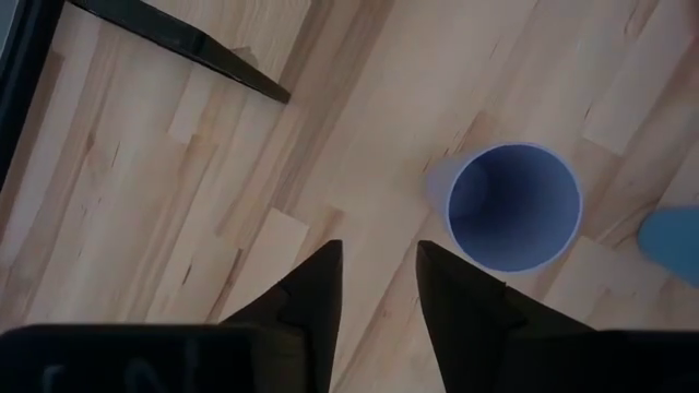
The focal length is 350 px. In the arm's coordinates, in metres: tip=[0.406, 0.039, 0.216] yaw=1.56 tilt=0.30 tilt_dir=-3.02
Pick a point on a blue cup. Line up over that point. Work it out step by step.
Blue cup: at (504, 190)
Spot straight below the gripper: (373, 207)
Gap right in the image ≈ 0.109 m
Gap up in the image ≈ 0.017 m
Image right, in the arm's axes = (cos(yaw), sin(yaw)) = (cos(1.56), sin(1.56)) = (0.011, 1.000)
Image up, in the arm's axes = (-sin(yaw), cos(yaw)) = (-1.000, 0.011)
Move = gap right · image right + gap up · image up = 0.109 · (0.011, 1.000) + 0.017 · (-1.000, 0.011) = (-0.016, 0.109) m
Target = tip + move = (0.406, 0.039) + (-0.016, 0.109) = (0.390, 0.148) m
Distance to move = √((-0.016)² + 0.109²) = 0.110 m
Lined up before the move (within 0.02 m)? 0.110 ≥ 0.02, so no
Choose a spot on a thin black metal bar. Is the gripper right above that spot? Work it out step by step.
Thin black metal bar: at (134, 15)
Spot straight below the gripper: (373, 207)
Gap right in the image ≈ -0.102 m
Gap up in the image ≈ 0.094 m
Image right, in the arm's axes = (cos(yaw), sin(yaw)) = (cos(1.56), sin(1.56)) = (0.011, 1.000)
Image up, in the arm's axes = (-sin(yaw), cos(yaw)) = (-1.000, 0.011)
Move = gap right · image right + gap up · image up = -0.102 · (0.011, 1.000) + 0.094 · (-1.000, 0.011) = (-0.095, -0.101) m
Target = tip + move = (0.406, 0.039) + (-0.095, -0.101) = (0.311, -0.062) m
Distance to move = √((-0.095)² + (-0.101)²) = 0.139 m
Lined up (within 0.02 m)? 0.139 ≥ 0.02, so no
